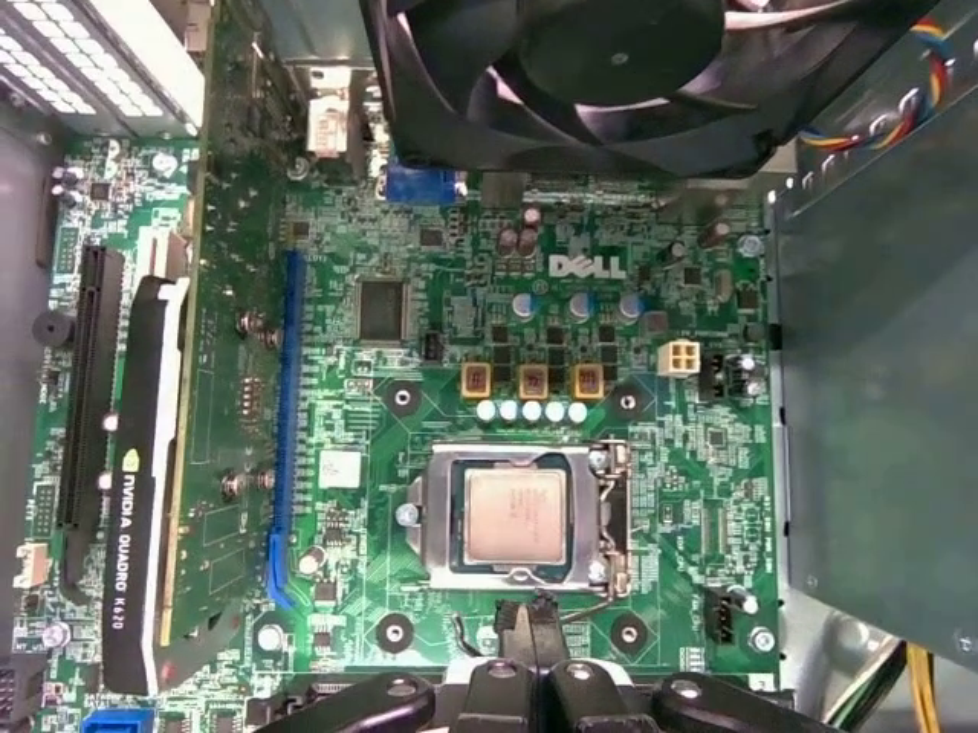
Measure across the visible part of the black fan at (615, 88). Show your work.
Actual size ≈ 9.4 cm
Edge pixels: (384, 88), (842, 88)
Size in pixels = 842 - 384 = 458 px
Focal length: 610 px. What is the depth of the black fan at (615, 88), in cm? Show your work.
Depth = focal length · actual size / size in pixels = 610 · 9.4 / 458 = 12.5 cm
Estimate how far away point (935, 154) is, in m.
0.145
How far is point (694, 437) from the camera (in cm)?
20.3
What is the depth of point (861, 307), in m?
0.172
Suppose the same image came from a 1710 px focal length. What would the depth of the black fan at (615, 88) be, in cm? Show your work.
Depth = focal length · actual size / size in pixels = 1710 · 9.4 / 458 = 35.1 cm
